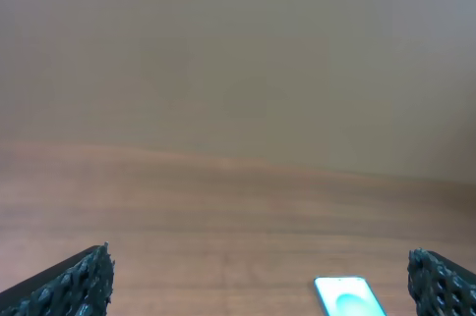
(1) Teleop check — nudging the hand 10 cm forward, would it still be short of the phone? Answer yes or no.
Solution: Yes.
(2) For the gripper to line up with the phone, what vertical move in the tool frame is needed? Use cm.
Solution: The tool-frame vertical offset from the gripper line to the phone comes out to 24 cm down.
(3) Is the phone on the left or right of the gripper as seen in the photo?
Solution: The side of the gripper that the phone is on is the right.
